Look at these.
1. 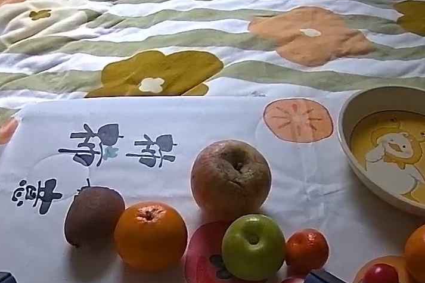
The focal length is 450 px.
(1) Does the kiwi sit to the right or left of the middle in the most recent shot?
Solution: Left
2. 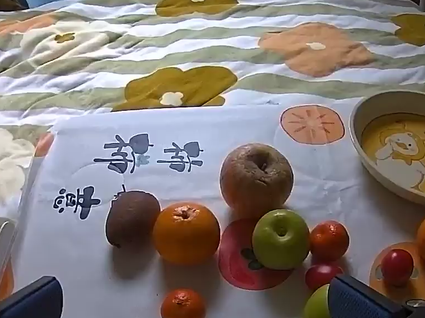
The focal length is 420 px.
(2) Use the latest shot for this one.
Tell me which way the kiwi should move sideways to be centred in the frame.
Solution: Right
